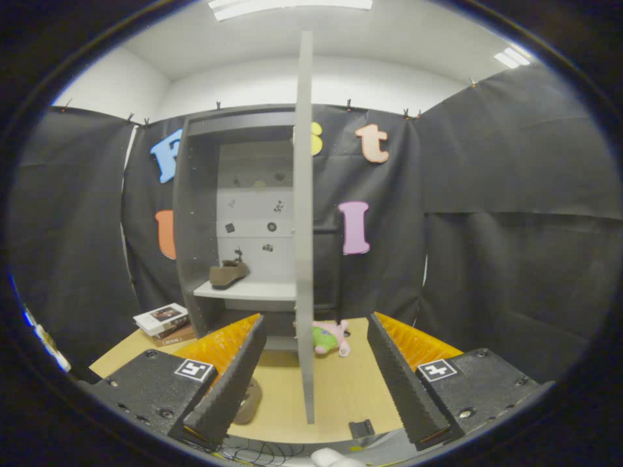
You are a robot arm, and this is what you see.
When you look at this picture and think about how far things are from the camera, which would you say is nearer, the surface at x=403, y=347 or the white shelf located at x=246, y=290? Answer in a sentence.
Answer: Between the surface at x=403, y=347 and the white shelf located at x=246, y=290, the one more in the foreground is the surface at x=403, y=347.
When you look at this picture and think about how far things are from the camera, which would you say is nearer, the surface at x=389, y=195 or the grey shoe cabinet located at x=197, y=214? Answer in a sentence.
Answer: Between the surface at x=389, y=195 and the grey shoe cabinet located at x=197, y=214, the one more in the foreground is the grey shoe cabinet located at x=197, y=214.
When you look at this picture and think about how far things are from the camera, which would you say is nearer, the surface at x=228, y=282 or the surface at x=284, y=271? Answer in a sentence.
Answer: Between the surface at x=228, y=282 and the surface at x=284, y=271, the one more in the foreground is the surface at x=228, y=282.
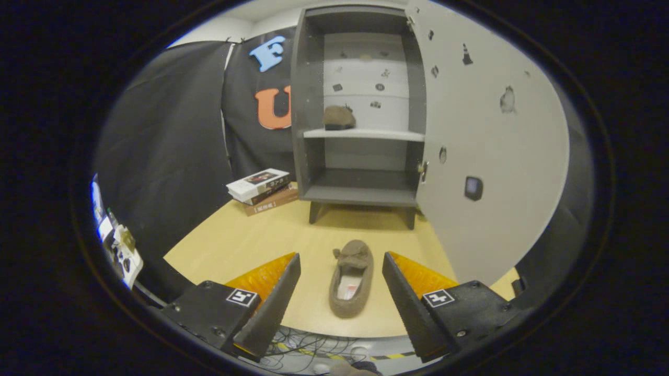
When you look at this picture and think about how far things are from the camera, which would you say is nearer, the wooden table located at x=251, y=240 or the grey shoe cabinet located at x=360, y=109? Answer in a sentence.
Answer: Between the wooden table located at x=251, y=240 and the grey shoe cabinet located at x=360, y=109, the one more in the foreground is the wooden table.
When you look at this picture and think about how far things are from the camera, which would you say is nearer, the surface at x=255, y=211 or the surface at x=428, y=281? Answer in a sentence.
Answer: Between the surface at x=255, y=211 and the surface at x=428, y=281, the one more in the foreground is the surface at x=428, y=281.
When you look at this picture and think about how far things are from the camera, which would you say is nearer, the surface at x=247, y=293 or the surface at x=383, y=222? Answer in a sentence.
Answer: Between the surface at x=247, y=293 and the surface at x=383, y=222, the one more in the foreground is the surface at x=247, y=293.
